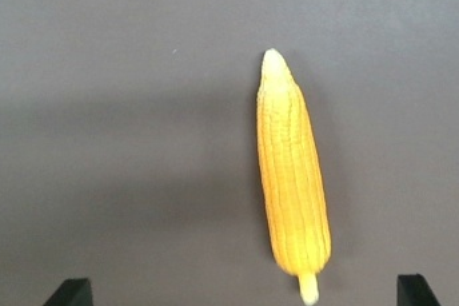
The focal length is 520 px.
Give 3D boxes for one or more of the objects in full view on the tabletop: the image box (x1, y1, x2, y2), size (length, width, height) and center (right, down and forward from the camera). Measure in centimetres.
- yellow corn cob: [258, 49, 331, 306]; [20.6, 4.6, 4.0]; [5.1, 2.1, 42.7] cm

